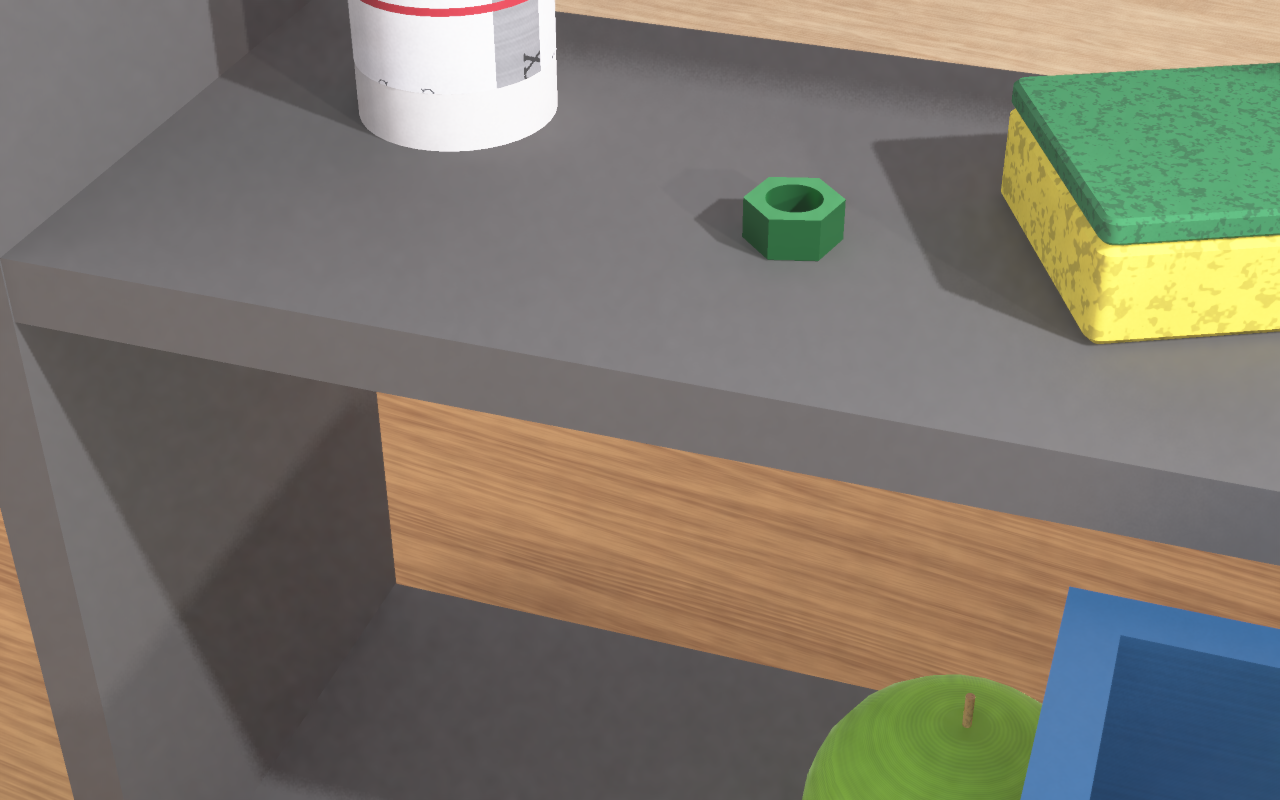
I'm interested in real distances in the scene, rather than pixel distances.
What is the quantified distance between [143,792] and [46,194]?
0.588ft

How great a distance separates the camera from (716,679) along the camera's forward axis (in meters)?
0.621

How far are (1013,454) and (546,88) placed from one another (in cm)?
16.3

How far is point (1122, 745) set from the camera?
350mm

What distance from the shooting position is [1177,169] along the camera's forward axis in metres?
0.376

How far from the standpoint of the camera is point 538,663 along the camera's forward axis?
628mm

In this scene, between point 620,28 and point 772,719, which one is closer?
point 620,28

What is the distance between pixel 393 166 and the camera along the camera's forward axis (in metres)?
0.442

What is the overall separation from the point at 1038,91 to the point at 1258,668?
13.9 cm

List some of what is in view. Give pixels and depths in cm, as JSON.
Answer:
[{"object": "nut", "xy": [793, 218], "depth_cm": 39.9}]

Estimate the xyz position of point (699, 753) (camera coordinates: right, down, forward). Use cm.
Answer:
(1.9, 11.2, 59.3)

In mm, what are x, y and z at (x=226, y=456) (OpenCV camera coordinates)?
(-116, 16, 524)

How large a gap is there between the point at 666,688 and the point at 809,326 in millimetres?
260

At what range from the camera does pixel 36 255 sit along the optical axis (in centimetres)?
40.8

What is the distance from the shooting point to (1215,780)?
0.347 metres

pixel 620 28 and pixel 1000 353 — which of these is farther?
pixel 620 28

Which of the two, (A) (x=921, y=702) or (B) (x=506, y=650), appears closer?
(A) (x=921, y=702)

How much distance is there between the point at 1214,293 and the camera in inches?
14.61
